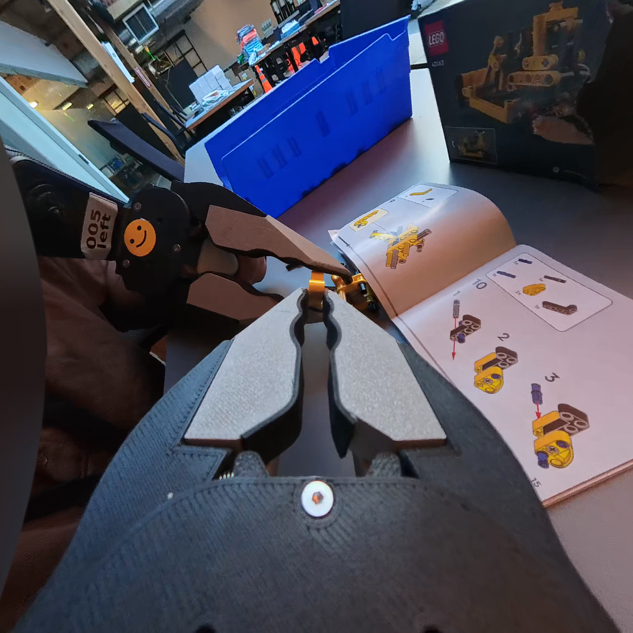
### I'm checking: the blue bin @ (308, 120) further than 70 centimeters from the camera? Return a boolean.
False

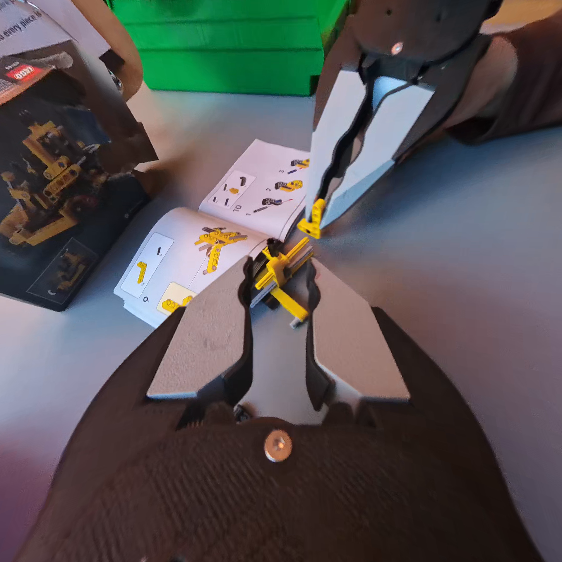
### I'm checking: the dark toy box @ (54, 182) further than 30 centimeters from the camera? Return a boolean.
False

